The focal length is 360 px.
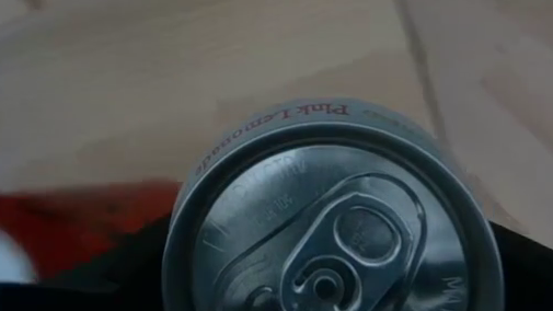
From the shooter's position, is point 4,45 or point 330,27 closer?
point 330,27

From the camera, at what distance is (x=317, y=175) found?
0.216ft

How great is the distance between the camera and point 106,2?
0.743ft

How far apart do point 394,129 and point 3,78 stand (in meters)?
0.27

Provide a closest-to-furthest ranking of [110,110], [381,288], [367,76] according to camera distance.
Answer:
[381,288]
[367,76]
[110,110]

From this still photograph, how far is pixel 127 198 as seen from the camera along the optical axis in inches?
8.67

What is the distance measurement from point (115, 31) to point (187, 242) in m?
0.20

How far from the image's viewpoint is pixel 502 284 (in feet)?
0.22

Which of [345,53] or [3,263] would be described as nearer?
[3,263]

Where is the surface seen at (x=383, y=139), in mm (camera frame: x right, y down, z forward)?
(20, -3, 66)

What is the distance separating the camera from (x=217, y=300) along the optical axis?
0.07 m

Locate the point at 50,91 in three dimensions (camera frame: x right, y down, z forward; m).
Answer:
(-0.144, -0.041, 0.229)

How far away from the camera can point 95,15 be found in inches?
8.94

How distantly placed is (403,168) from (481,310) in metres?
0.03

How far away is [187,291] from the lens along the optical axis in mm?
68

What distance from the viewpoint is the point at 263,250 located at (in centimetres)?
6.6

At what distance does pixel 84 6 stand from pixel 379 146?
0.24 m

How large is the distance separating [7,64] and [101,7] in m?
0.07

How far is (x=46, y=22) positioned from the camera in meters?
0.23

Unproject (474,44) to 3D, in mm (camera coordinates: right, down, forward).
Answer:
(135, -76, 236)

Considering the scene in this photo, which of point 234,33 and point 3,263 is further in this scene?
point 234,33

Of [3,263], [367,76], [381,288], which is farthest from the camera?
[367,76]

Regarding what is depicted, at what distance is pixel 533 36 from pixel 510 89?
0.04 meters
